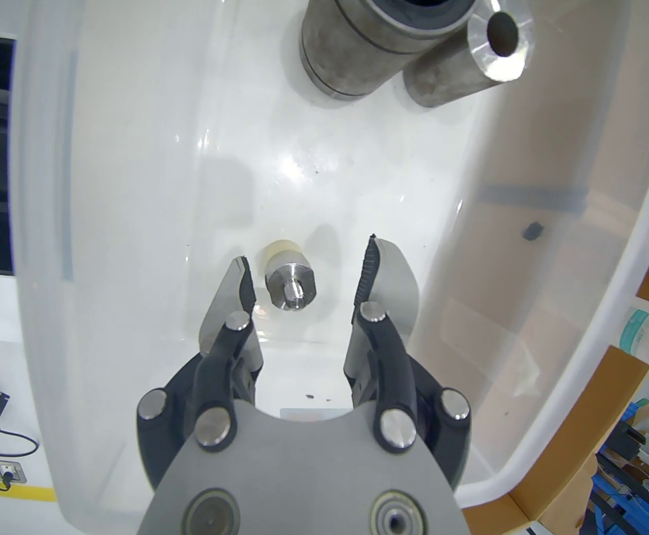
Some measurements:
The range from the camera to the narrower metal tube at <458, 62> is 9.9 centimetres.
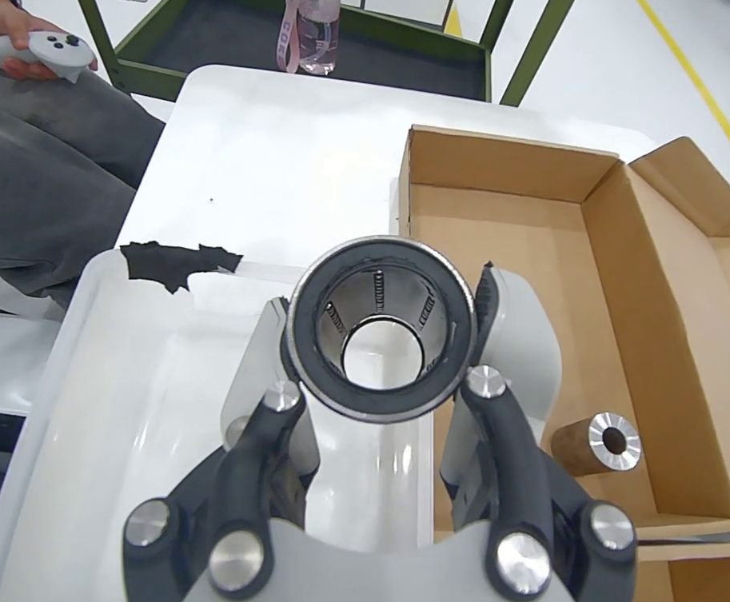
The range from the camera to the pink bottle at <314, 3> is 66.4 centimetres.
